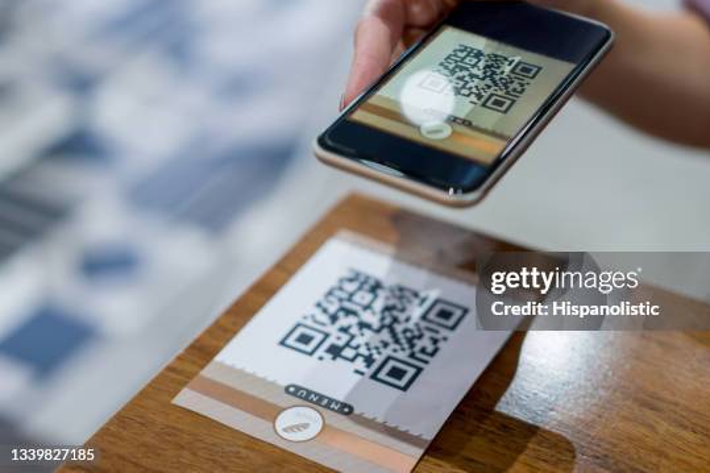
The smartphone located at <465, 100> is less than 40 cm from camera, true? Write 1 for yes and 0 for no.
0
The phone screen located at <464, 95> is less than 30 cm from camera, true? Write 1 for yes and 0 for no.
0
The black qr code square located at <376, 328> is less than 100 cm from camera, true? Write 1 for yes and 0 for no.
1
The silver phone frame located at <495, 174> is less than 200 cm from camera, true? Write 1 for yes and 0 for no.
1
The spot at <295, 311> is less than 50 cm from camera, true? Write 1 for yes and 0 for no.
0
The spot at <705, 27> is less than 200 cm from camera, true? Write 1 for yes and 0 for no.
1
